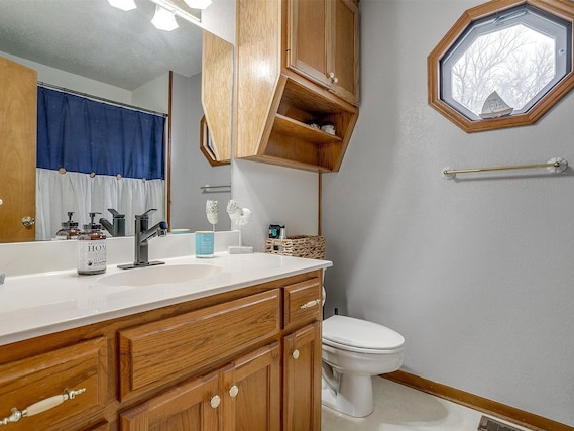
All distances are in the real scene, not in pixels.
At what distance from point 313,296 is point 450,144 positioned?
1279mm

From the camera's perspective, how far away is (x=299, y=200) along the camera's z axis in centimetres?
223

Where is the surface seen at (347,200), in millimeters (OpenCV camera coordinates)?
(441, -111, 2274)

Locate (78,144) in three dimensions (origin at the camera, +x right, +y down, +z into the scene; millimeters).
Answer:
(-818, -276, 1179)

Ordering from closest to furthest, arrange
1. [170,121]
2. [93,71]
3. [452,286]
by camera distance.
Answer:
1. [93,71]
2. [170,121]
3. [452,286]

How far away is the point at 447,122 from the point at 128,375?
6.54 ft

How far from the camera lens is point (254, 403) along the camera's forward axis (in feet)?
3.42

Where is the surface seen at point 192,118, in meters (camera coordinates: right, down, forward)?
(-0.51, -0.52, 1.62)

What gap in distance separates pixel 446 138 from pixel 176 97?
156cm

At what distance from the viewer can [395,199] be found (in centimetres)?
205

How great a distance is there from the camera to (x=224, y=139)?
175 cm

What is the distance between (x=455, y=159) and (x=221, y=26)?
1.55 m

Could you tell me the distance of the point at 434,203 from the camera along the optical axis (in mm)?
1911

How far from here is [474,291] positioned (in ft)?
5.86

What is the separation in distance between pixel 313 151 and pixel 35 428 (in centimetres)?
206

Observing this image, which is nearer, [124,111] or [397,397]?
[124,111]

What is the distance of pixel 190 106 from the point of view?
161cm

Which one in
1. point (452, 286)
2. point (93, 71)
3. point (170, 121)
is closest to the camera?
point (93, 71)

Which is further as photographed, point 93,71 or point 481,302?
point 481,302

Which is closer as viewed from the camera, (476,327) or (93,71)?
(93,71)

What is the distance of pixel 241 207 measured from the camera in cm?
179

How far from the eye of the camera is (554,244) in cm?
158

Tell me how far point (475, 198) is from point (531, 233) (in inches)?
12.2
